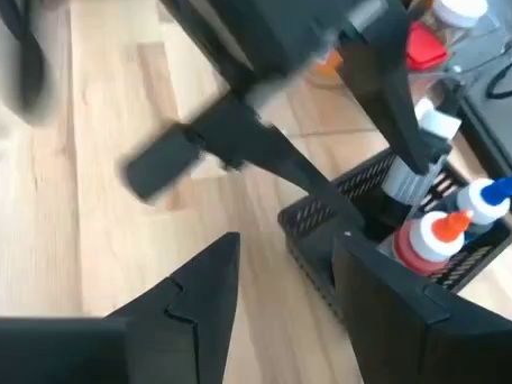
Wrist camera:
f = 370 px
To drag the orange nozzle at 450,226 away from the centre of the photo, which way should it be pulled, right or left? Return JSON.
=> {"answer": "right"}
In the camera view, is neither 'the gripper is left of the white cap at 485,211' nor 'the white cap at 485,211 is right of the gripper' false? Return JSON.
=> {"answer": "yes"}
